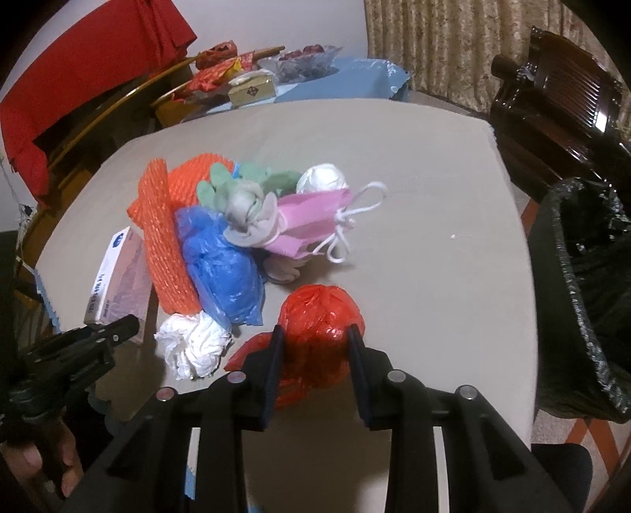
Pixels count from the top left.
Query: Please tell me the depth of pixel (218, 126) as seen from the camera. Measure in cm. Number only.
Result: 44.6
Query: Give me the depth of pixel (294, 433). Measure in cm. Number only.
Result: 13.9
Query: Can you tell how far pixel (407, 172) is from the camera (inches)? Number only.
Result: 10.1
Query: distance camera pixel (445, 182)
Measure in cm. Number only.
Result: 23.9
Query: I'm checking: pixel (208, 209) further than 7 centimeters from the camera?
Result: yes
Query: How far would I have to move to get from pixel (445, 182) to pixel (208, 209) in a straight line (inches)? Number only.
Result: 9.8
